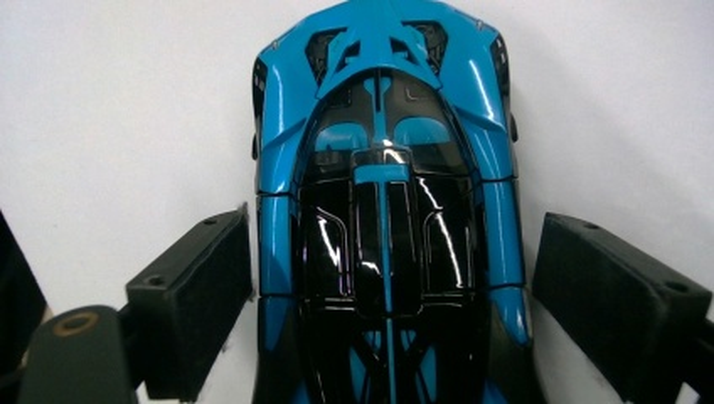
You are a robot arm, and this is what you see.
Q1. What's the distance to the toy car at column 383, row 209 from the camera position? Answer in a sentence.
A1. From the look of it, the toy car at column 383, row 209 is 71 mm from the camera.

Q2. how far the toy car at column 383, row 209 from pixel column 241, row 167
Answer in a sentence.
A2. The direct distance between the toy car at column 383, row 209 and pixel column 241, row 167 works out to 63 mm.

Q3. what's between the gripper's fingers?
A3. a blue and black toy car

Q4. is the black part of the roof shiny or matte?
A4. shiny, with bright reflections

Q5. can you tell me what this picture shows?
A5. a blue and black toy sports car seen from above on a white surface, with a black gripper finger on each side of it.

